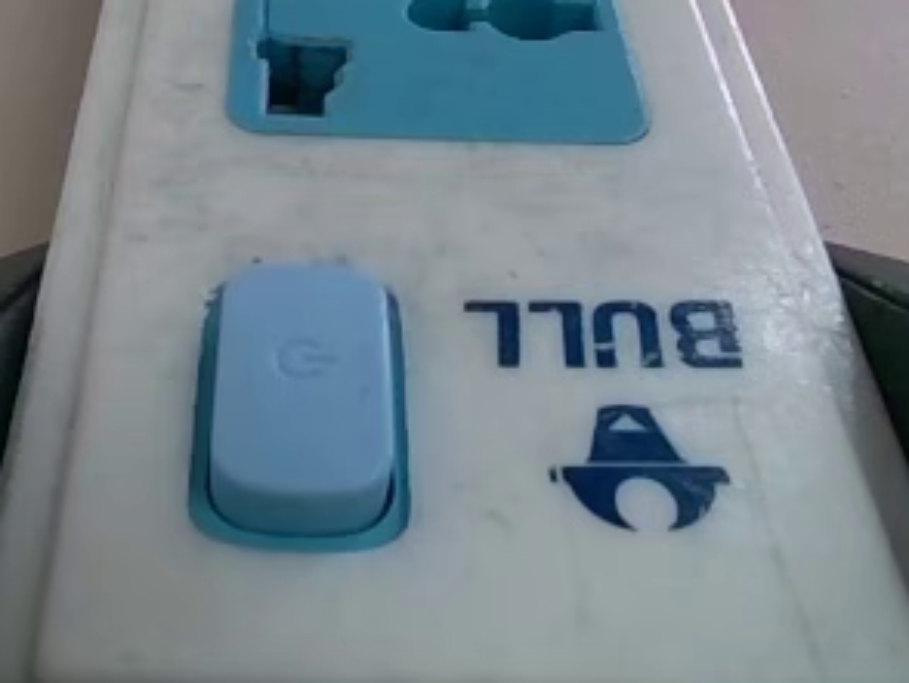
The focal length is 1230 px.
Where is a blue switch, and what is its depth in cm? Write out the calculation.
Position in the image: (301, 428)
Endpoints: (199, 404), (400, 404)
Span in the image = 400 - 199 = 201 px
Physical span ≈ 1.2 cm
Depth = focal length * physical span / span in the image = 1230 * 1.2 / 201 = 7.3 cm
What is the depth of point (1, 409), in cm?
7.8
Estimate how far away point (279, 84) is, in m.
0.105
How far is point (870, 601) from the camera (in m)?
0.067
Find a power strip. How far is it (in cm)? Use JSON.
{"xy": [465, 523], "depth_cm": 7.0}
